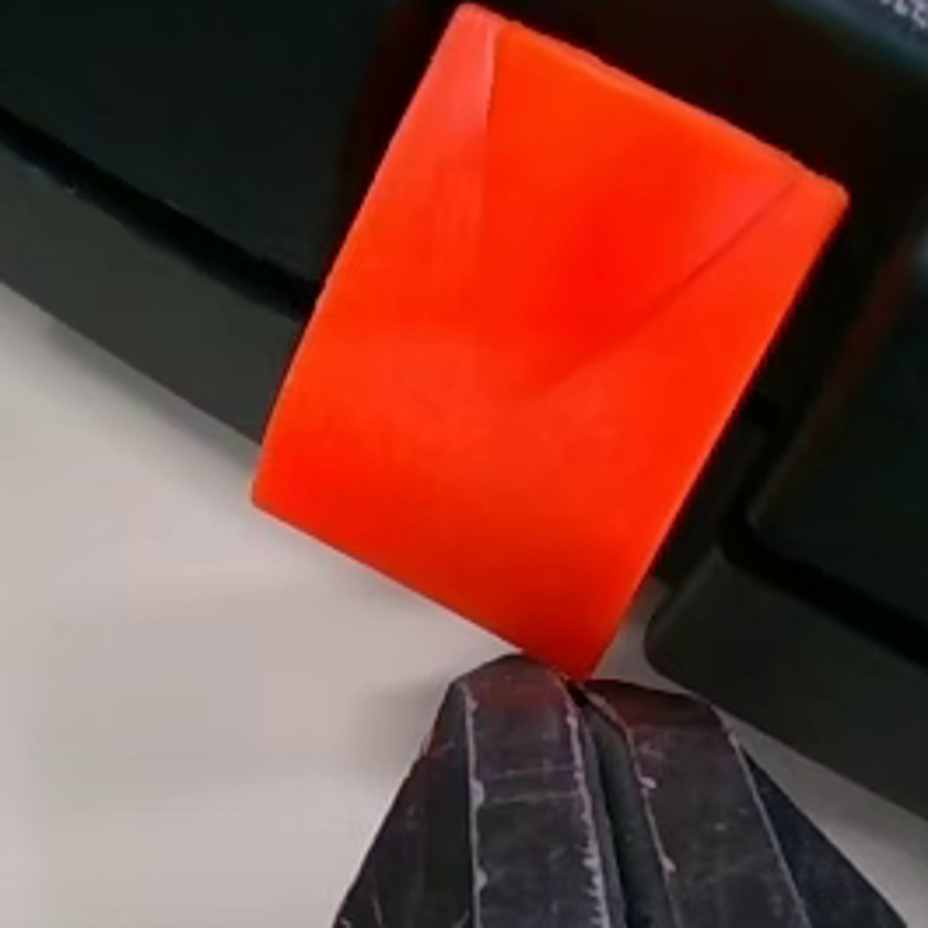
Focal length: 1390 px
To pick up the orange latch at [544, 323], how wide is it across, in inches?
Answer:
1.0
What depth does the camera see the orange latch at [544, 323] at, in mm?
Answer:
79
